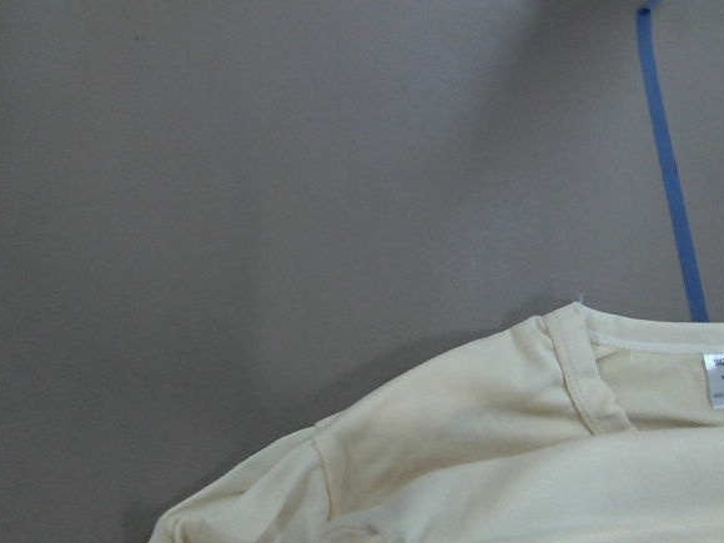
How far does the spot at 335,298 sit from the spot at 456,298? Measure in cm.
Measured point to point, the spot at 456,298 and the spot at 335,298 are 5.6 centimeters apart.
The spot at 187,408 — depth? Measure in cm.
The camera sees the spot at 187,408 at a depth of 22.6 centimeters.
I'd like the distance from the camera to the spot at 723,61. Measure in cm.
The estimated depth of the spot at 723,61 from the camera is 34.7 centimeters.
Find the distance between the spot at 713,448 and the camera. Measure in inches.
In camera coordinates, the spot at 713,448 has a depth of 10.4 inches.
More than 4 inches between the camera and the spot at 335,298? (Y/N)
Y
